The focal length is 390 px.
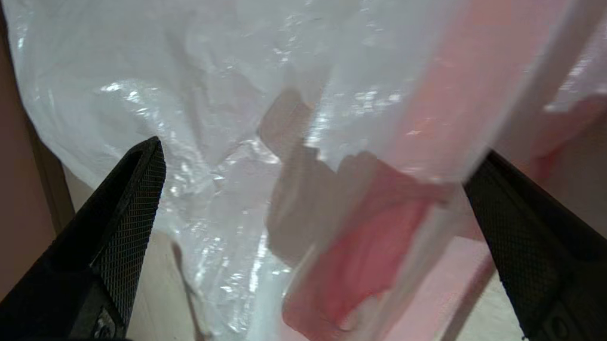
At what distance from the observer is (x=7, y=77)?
0.708m

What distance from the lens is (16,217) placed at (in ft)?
2.301

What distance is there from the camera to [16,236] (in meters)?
0.699

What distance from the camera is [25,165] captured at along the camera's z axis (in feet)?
2.351

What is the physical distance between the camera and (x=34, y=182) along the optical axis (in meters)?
0.723

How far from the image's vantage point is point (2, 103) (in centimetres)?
69.7
